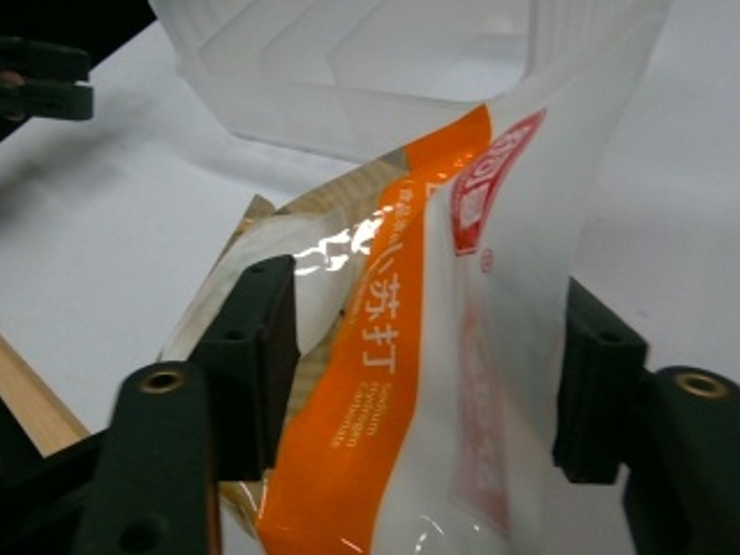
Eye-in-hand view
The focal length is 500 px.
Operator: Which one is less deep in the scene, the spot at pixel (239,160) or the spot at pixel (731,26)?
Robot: spot at pixel (731,26)
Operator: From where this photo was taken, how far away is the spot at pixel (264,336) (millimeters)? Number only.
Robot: 77
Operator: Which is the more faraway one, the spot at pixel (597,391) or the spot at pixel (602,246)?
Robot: spot at pixel (602,246)
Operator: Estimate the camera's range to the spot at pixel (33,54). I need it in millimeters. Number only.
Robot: 359
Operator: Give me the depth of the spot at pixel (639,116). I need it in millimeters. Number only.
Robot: 230
